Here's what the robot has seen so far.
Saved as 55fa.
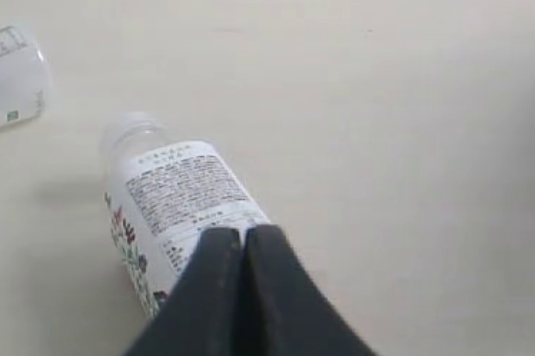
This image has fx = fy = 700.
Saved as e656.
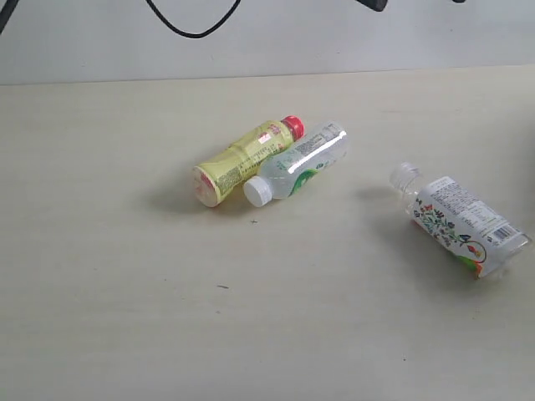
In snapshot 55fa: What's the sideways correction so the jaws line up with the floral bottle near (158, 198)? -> left by 3 cm
